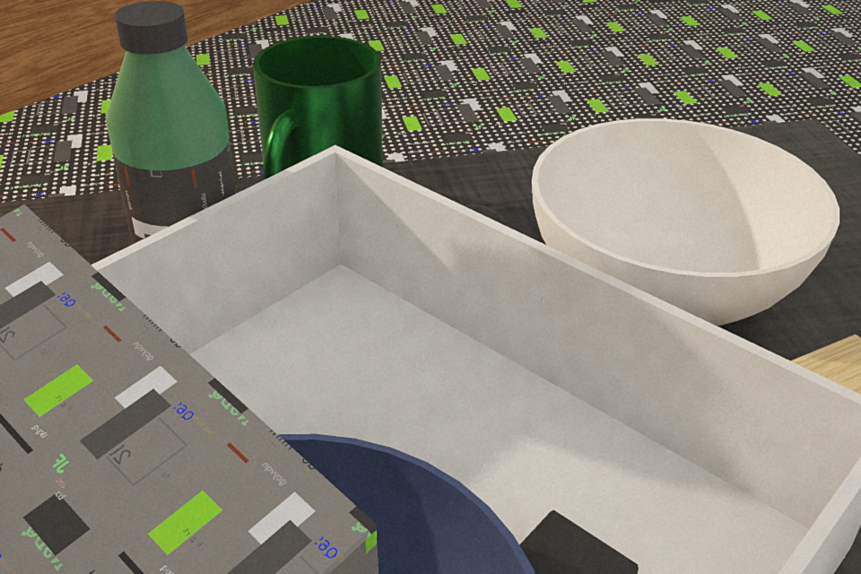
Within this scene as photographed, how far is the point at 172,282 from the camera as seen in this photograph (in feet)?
1.473

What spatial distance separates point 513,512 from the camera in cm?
40.1

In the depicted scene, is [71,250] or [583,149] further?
[583,149]

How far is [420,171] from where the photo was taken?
631mm

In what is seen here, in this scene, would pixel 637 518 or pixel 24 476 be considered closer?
pixel 24 476

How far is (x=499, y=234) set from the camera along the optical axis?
0.442 metres

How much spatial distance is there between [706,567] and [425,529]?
117mm

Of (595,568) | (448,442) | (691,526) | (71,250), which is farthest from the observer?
(448,442)

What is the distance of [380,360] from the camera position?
476 mm

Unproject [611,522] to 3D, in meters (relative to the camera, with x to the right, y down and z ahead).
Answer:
(0.075, 0.098, 0.398)

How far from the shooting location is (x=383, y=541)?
0.360 meters

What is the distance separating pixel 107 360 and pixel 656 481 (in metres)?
0.258

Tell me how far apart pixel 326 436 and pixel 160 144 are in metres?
0.165

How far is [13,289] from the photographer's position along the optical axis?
25.9cm

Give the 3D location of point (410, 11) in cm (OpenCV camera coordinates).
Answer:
(-7.2, -97.9, 338.5)

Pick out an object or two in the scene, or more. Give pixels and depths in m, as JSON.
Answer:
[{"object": "bottle", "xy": [165, 124], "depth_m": 0.431}]

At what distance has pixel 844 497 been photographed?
0.317 metres

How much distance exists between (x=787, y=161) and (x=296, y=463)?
39.6 cm
